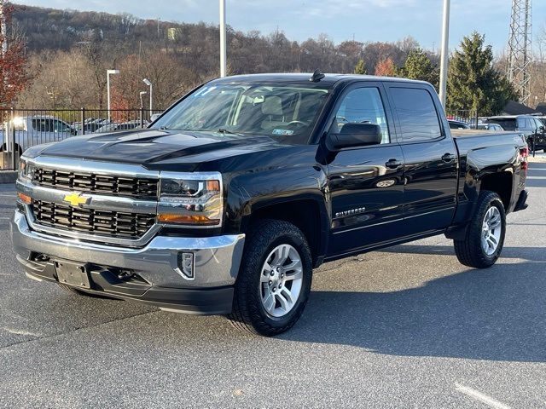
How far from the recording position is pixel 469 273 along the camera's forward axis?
7180mm

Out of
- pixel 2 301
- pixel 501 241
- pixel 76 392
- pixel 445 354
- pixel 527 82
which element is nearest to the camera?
pixel 76 392

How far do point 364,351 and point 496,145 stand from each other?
374 cm

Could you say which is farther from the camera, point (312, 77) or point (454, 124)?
point (454, 124)

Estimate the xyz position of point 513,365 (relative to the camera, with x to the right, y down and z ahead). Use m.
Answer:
(1.61, 1.09, 4.49)

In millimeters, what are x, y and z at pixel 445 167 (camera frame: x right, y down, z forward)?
(1705, -366, 6602)

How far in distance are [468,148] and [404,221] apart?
4.45 ft

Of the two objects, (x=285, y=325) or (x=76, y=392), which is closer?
(x=76, y=392)

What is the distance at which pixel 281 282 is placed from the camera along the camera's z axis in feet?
16.3

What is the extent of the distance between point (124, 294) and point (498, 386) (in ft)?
8.10

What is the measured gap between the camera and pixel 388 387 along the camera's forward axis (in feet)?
13.3

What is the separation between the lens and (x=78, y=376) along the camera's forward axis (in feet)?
13.3

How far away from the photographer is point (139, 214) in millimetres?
4363

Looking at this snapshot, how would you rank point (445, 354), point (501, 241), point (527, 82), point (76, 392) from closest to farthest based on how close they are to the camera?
point (76, 392) < point (445, 354) < point (501, 241) < point (527, 82)

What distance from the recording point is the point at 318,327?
516cm

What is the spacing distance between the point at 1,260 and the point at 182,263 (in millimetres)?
3479

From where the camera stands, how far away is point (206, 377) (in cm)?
411

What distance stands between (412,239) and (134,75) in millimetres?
57180

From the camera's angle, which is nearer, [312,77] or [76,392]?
[76,392]

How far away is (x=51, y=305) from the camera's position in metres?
5.44

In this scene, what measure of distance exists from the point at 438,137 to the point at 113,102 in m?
53.4

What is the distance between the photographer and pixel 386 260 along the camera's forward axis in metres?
7.65

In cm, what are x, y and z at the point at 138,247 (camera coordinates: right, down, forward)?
(-87, 28, 435)
